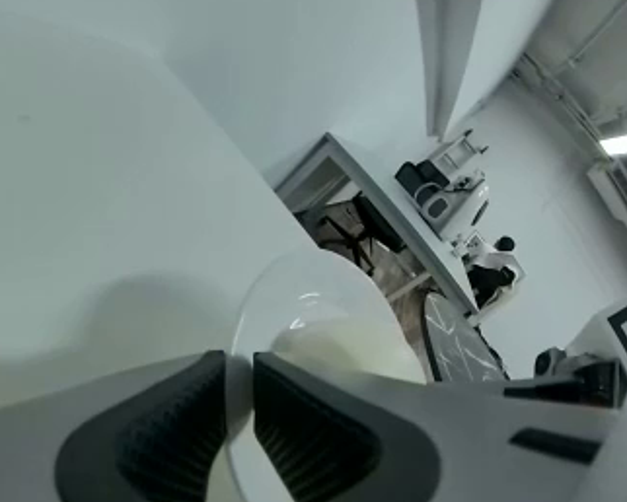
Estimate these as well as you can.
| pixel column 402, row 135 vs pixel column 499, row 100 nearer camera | pixel column 402, row 135 |
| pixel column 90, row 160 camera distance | 0.18 meters |
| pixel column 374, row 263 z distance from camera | 3.01 meters |
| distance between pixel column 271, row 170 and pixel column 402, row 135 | 1.78 meters |
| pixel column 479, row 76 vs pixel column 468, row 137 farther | pixel column 468, row 137 |
